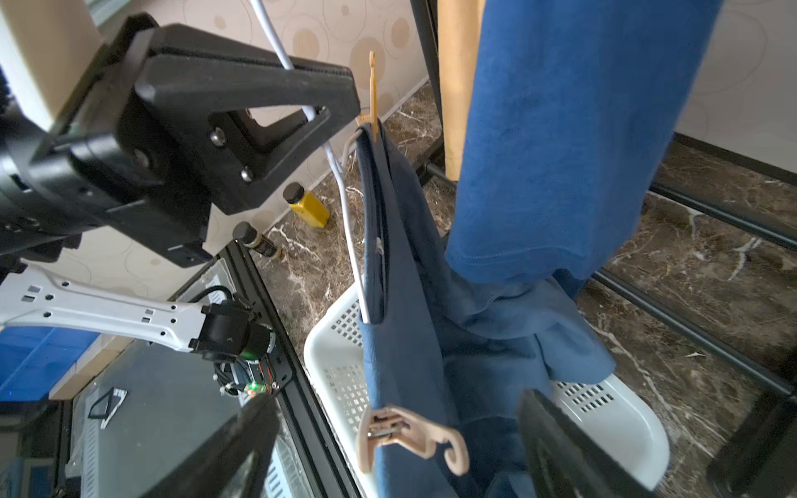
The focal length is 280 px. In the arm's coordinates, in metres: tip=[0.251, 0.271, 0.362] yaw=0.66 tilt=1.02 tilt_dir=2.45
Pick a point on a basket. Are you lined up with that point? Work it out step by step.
Basket: pixel (604, 407)
Where the gripper would land if lowered straight down: (478, 416)
Gap right in the picture ~ 0.129 m
Gap up in the picture ~ 0.008 m
Picture right, in the arm's axes = (cos(yaw), sin(yaw)) = (cos(0.66), sin(0.66)) = (0.790, 0.613)
Picture up, in the arm's axes = (-sin(yaw), cos(yaw)) = (-0.613, 0.790)
Move = gap right * picture right + gap up * picture up = 0.129 * (0.790, 0.613) + 0.008 * (-0.613, 0.790) = (0.097, 0.085) m
New position = tip + move = (0.251, 0.271) + (0.097, 0.085) = (0.348, 0.356) m
Distance to move = sqrt(0.097**2 + 0.085**2) = 0.129 m
Lined up (within 0.02 m)? 0.129 >= 0.02, so no
